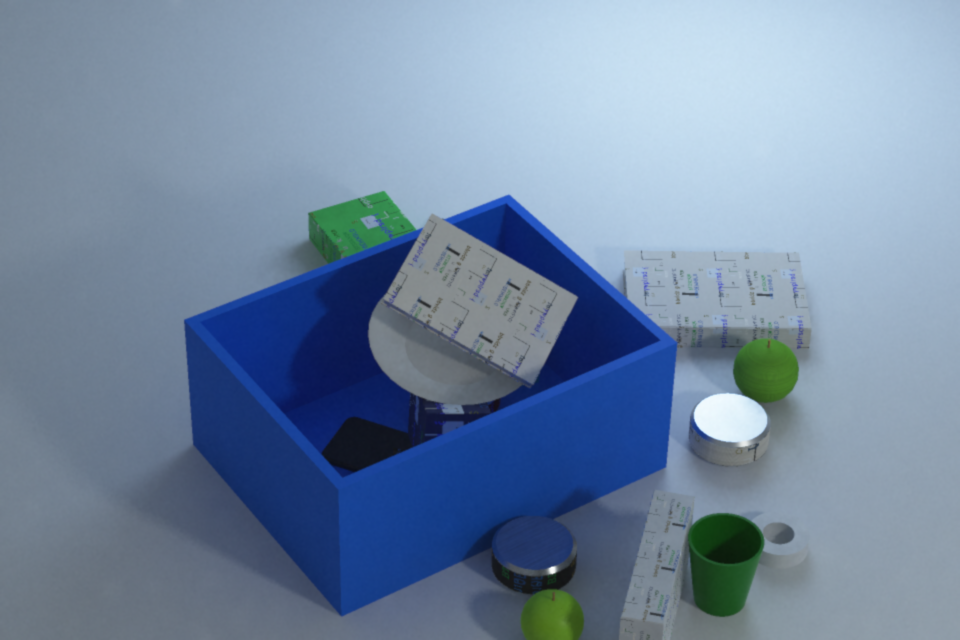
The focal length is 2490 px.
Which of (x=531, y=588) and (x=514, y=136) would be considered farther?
(x=514, y=136)

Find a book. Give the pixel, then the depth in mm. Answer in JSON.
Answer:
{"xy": [720, 296], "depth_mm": 2796}

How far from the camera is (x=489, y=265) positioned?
8.426 feet

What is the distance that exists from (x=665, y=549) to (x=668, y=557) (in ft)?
0.036

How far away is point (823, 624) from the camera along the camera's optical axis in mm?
2444

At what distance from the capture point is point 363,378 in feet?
8.892

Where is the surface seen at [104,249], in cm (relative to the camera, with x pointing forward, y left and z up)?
(289.0, 43.6, 8.2)

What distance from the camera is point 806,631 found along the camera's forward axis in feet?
7.992

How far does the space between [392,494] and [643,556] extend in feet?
0.811

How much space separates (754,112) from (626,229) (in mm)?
303

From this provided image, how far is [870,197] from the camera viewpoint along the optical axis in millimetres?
2997

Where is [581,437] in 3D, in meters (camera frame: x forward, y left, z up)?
(2.504, -0.102, -0.118)

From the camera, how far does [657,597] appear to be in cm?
233.7

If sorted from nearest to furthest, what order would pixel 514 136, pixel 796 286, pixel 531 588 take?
1. pixel 531 588
2. pixel 796 286
3. pixel 514 136

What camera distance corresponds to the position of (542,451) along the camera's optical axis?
2480 millimetres

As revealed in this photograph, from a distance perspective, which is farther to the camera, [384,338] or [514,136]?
[514,136]

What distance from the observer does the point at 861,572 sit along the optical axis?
2.501 m

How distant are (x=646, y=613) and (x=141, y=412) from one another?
0.648 metres
